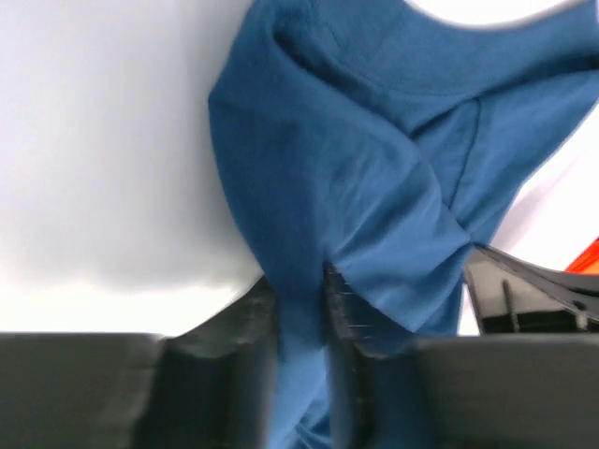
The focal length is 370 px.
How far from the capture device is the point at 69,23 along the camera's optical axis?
0.242ft

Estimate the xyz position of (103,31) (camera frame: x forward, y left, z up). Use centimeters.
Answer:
(7.8, 4.1, 4.0)

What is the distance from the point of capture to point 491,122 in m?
0.199

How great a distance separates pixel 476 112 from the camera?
193mm

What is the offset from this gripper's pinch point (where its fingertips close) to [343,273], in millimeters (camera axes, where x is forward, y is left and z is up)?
(34, -23, -8)

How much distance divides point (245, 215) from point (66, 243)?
0.054 m

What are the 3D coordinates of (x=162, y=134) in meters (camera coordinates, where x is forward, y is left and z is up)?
(0.097, 0.036, 0.023)

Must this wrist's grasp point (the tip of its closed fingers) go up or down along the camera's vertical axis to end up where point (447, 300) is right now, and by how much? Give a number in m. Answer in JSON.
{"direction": "down", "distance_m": 0.046}

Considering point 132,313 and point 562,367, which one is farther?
point 132,313

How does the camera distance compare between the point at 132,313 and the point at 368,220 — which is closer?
the point at 132,313

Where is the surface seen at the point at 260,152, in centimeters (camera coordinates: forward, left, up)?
(12.2, 1.3, 2.3)

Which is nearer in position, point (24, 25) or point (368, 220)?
point (24, 25)

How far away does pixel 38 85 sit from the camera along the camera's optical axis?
7.6 cm

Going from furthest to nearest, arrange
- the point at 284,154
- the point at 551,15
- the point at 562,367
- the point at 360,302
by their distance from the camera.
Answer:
the point at 551,15, the point at 284,154, the point at 360,302, the point at 562,367

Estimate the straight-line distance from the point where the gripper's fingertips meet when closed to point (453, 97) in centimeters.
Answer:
10.8

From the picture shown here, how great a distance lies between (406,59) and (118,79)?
0.104m

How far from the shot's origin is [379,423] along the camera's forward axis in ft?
0.154

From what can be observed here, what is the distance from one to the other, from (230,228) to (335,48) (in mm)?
71

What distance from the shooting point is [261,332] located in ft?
0.263

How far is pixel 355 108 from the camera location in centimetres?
13.8

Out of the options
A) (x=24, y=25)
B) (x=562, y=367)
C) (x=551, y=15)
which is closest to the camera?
(x=562, y=367)

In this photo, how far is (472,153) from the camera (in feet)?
0.676

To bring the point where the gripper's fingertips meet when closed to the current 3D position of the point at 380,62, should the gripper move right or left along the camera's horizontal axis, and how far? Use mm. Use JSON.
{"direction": "right", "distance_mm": 31}

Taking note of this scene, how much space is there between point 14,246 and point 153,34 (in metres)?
0.063

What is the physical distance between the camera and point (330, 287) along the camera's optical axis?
0.375 feet

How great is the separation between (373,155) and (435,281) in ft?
0.491

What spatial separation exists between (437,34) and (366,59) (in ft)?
0.117
